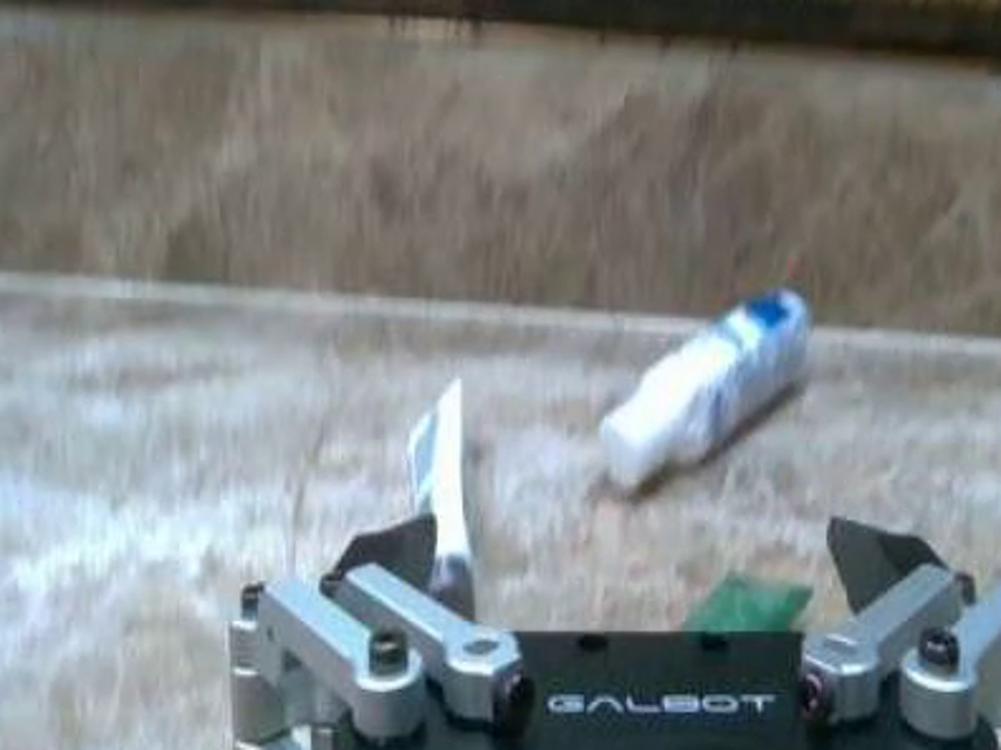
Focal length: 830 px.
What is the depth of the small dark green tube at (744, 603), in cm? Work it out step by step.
Actual size: about 4.0 cm
Edge pixels: (701, 603), (807, 603)
Size in pixels = 807 - 701 = 106 px
Distance = focal length * actual size / size in pixels = 830 * 4.0 / 106 = 31.3 cm
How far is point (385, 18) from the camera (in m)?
0.467
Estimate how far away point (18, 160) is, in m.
0.493
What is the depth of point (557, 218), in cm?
48.7
